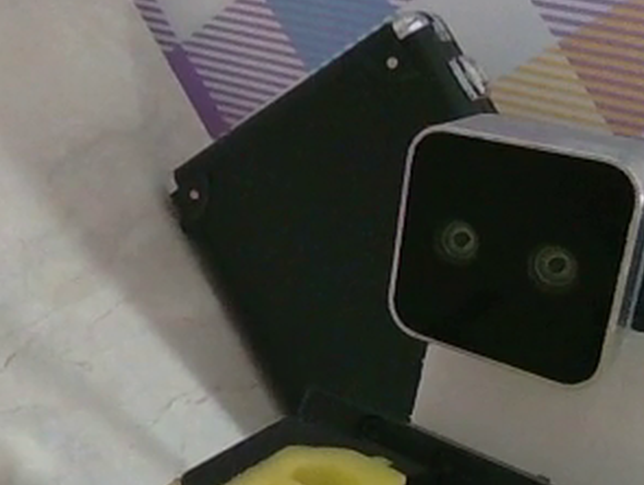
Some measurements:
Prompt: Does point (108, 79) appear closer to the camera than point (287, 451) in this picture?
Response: No.

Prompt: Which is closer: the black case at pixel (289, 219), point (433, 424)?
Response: Point (433, 424) is nearer the lens.

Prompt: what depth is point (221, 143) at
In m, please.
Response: I'd estimate 0.561 metres.

